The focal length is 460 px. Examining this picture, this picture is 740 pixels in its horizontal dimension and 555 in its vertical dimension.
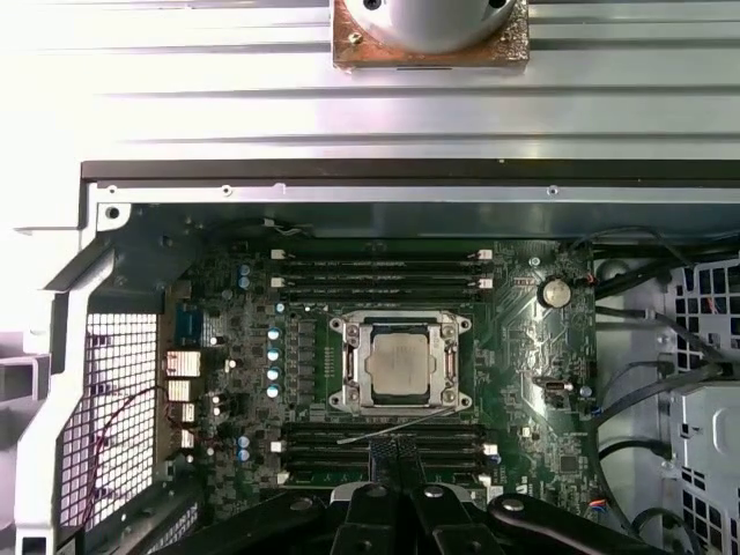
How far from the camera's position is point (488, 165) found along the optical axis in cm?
19.1

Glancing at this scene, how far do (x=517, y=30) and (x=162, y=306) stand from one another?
34.1 centimetres

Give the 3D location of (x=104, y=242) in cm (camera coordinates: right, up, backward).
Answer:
(-11.8, 1.8, -20.5)

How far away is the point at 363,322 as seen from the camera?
336 millimetres

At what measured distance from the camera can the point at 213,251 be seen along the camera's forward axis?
0.34 m

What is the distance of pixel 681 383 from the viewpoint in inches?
10.27

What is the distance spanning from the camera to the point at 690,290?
0.32 meters

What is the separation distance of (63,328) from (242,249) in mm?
151

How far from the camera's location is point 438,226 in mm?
301

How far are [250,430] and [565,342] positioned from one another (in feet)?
0.79

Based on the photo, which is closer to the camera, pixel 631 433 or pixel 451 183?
pixel 451 183

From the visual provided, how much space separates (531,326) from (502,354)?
0.097ft

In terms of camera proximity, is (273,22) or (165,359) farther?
(273,22)

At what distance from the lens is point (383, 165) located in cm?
19.3

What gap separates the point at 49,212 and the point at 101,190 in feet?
0.08

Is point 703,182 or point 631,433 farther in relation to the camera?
point 631,433

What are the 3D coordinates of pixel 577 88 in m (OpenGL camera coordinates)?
(0.169, 0.157, -0.367)

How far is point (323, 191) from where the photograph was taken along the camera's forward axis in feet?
0.64

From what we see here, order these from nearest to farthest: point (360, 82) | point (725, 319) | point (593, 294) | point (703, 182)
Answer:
point (703, 182), point (725, 319), point (593, 294), point (360, 82)

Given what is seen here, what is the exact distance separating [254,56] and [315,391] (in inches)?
10.77

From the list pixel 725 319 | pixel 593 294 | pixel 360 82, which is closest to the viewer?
pixel 725 319

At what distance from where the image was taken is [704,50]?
0.36 m

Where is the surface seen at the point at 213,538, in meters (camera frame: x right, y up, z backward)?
(-0.031, -0.052, -0.093)
